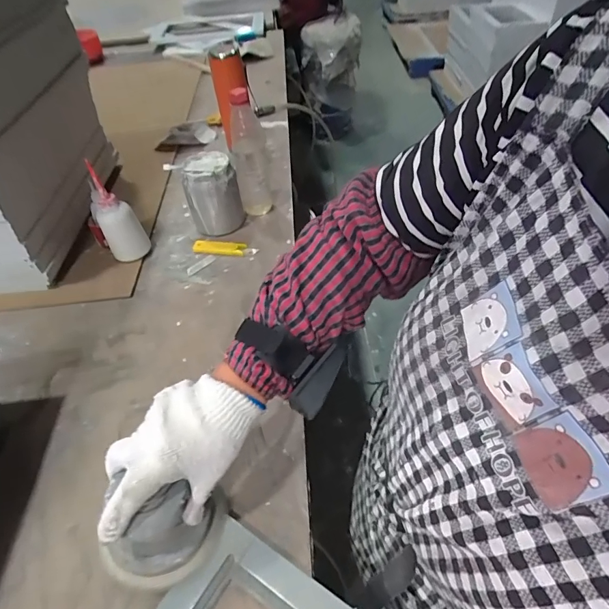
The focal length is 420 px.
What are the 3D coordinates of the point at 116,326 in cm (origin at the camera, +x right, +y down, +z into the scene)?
(-26.9, 3.1, 60.8)

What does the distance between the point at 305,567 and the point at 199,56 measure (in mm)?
1458

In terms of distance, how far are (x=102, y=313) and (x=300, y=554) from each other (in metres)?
0.432

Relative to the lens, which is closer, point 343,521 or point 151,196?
point 151,196

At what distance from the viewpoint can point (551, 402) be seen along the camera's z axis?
19.2 cm

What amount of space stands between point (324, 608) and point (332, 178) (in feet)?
6.317

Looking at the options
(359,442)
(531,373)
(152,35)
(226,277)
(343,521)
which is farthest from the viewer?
(152,35)

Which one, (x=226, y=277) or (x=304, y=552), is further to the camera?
(x=226, y=277)

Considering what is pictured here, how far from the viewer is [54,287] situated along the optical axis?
666mm

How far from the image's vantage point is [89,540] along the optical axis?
42.0 centimetres

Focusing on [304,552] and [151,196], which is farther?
[151,196]

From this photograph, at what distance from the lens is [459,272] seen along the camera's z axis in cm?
26.0

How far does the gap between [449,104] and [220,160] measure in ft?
6.009

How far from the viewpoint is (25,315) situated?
2.067ft

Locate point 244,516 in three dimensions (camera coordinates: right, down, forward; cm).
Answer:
(-6.0, 21.2, 42.4)

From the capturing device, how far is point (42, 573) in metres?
0.402

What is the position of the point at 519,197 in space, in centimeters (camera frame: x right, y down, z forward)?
(11.9, -5.9, 23.5)

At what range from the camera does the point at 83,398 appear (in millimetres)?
533

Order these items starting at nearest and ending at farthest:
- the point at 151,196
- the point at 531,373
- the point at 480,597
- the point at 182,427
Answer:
the point at 531,373 → the point at 480,597 → the point at 182,427 → the point at 151,196

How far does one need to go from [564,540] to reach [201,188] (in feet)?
2.076

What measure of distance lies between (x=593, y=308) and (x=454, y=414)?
0.305 ft

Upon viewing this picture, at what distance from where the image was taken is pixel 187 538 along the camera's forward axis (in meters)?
0.377

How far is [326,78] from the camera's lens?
6.715ft
